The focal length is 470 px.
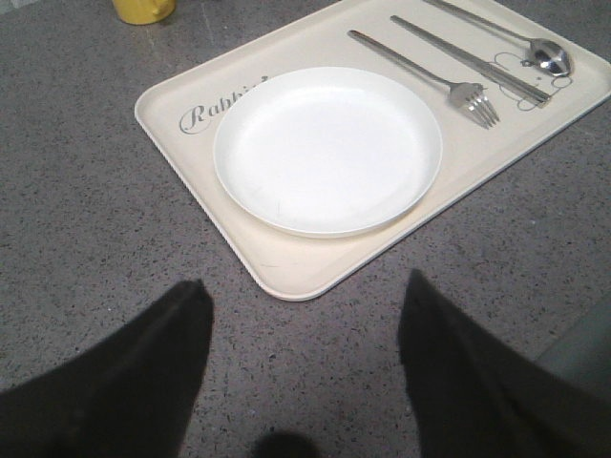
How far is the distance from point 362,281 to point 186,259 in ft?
0.421

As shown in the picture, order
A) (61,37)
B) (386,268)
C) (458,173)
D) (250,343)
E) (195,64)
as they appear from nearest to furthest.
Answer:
(250,343) → (386,268) → (458,173) → (195,64) → (61,37)

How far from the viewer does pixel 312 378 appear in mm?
288

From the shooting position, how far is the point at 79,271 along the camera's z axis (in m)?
0.342

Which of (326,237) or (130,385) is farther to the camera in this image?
(326,237)

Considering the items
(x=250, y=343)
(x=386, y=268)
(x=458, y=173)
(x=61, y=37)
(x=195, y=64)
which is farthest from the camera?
(x=61, y=37)

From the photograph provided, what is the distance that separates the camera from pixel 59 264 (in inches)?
13.61

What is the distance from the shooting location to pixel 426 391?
4.02 inches

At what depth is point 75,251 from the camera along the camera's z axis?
1.156 ft

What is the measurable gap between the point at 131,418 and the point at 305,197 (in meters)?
0.288

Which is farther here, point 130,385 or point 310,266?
point 310,266

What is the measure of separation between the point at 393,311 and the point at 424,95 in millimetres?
215

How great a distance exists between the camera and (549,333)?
11.70 inches

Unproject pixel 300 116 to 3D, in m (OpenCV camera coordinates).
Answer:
(-0.005, -0.081, 0.418)

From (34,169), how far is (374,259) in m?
0.298

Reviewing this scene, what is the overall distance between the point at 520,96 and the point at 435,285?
21.1 centimetres

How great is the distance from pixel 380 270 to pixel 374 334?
1.84 inches

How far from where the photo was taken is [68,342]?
31.1 cm

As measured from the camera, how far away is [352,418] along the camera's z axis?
273 mm

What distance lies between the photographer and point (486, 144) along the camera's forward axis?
392mm

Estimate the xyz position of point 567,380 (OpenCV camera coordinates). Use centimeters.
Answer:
(15.6, 10.3, 28.2)

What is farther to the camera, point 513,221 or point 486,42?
point 486,42

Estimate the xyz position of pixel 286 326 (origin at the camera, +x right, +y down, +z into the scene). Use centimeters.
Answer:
(-1.3, 7.8, 30.8)
